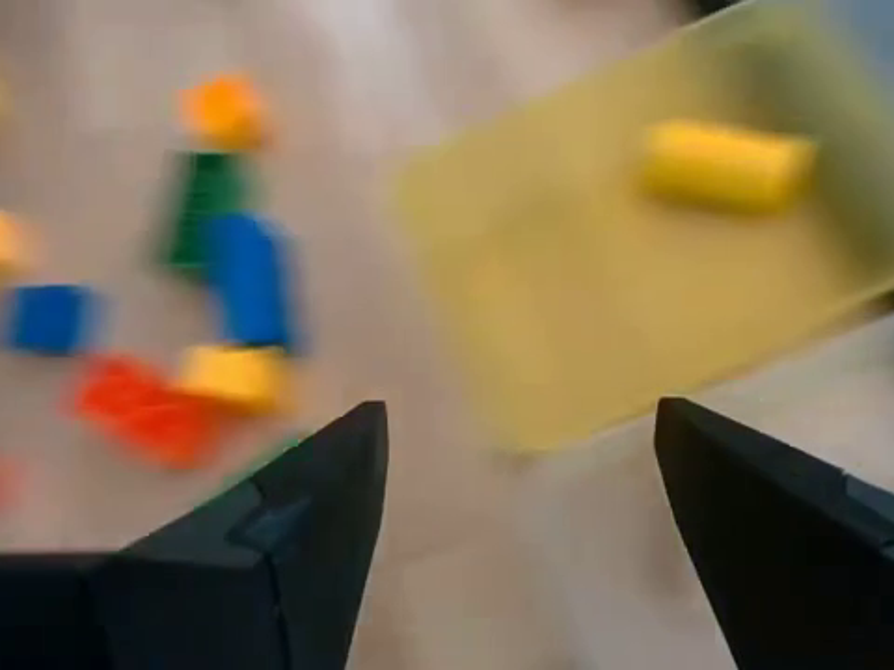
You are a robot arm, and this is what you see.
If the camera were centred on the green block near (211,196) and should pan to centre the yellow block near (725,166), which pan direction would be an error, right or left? left
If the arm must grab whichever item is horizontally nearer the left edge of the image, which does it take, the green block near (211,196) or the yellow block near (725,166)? the green block
